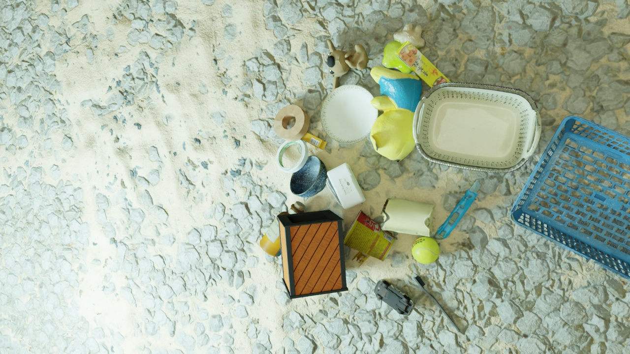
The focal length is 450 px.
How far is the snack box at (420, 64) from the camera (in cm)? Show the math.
Endpoints: (402, 44), (441, 83)
Real size ≈ 13.0 cm
Apparent size = √((441 − 402)² + (83 − 44)²) = 55 px
Depth = focal length × real size ÷ apparent size = 450 × 13.0 ÷ 55 = 106.4 cm
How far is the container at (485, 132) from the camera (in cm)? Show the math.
Endpoints: (413, 126), (541, 126)
Real size ≈ 28.4 cm
Apparent size = 541 − 413 = 128 px
Depth = focal length × real size ÷ apparent size = 450 × 28.4 ÷ 128 = 99.8 cm
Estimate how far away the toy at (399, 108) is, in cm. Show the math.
Endpoints: (395, 69), (393, 160)
Real size ≈ 21.2 cm
Apparent size = √((395 − 393)² + (160 − 69)²) = 91 px
Depth = focal length × real size ÷ apparent size = 450 × 21.2 ÷ 91 = 104.8 cm
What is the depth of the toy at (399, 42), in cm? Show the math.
Endpoints: (411, 23), (390, 68)
Real size ≈ 11.9 cm
Apparent size = √((411 − 390)² + (68 − 23)²) = 50 px
Depth = focal length × real size ÷ apparent size = 450 × 11.9 ÷ 50 = 107.1 cm
